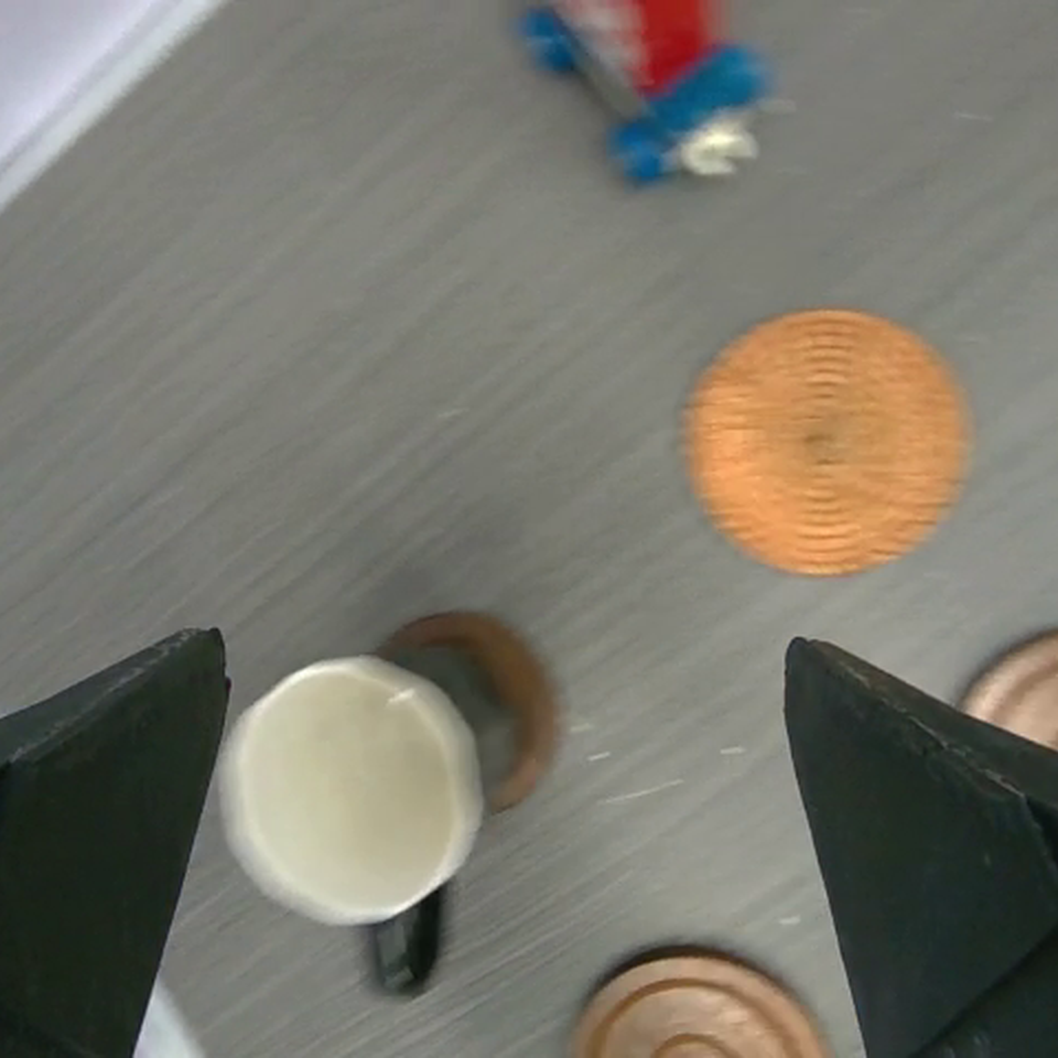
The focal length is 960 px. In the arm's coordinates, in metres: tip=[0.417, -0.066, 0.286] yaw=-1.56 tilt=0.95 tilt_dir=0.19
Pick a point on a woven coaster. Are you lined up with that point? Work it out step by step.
Woven coaster: at (825, 406)
Spot straight below the gripper: (655, 612)
Gap right in the picture: about 0.070 m
Gap up in the picture: about 0.084 m
Picture right, in the arm's axes = (cos(yaw), sin(yaw)) = (cos(-1.56), sin(-1.56)) = (0.011, -1.000)
Picture up, in the arm's axes = (-sin(yaw), cos(yaw)) = (1.000, 0.011)
Move = gap right * picture right + gap up * picture up = 0.070 * (0.011, -1.000) + 0.084 * (1.000, 0.011) = (0.085, -0.069) m
Goal = tip + move = (0.417, -0.066) + (0.085, -0.069) = (0.502, -0.135) m
Distance to move = sqrt(0.085^2 + (-0.069)^2) = 0.109 m
Lined up (within 0.02 m)? 0.109 >= 0.02, so no
